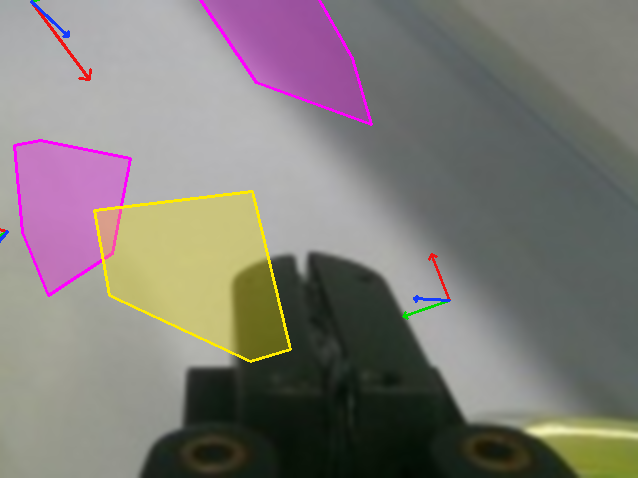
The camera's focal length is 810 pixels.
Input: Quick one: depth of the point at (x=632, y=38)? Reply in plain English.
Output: Close to 18.8 centimetres.
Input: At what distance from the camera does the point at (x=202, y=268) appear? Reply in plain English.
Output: 17.7 centimetres, roughly.
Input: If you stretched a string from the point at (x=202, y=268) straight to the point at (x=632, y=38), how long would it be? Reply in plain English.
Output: Best guess: 10.8 centimetres.
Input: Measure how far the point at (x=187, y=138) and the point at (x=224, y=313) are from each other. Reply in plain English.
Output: 4.7 centimetres or so.
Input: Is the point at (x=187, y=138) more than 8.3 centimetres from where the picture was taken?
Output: Yes
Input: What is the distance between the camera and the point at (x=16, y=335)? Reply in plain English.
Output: The camera is 16.9 centimetres from the point at (x=16, y=335).
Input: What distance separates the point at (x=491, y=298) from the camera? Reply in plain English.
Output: I'd estimate 17.4 centimetres.
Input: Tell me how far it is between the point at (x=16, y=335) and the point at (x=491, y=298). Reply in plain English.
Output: Roughly 10.2 centimetres.
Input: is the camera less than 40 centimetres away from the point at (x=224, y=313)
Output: Yes
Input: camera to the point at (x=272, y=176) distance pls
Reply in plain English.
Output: Roughly 18.8 centimetres.
